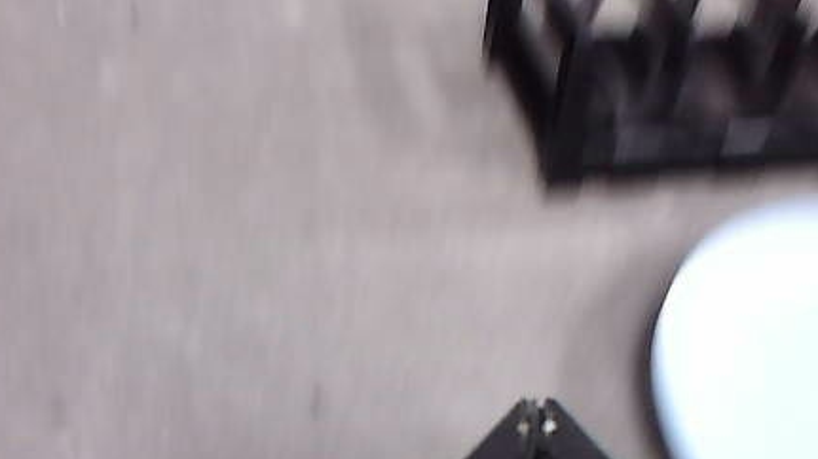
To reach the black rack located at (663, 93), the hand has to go right.
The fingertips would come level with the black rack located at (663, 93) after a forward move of 256 millimetres.
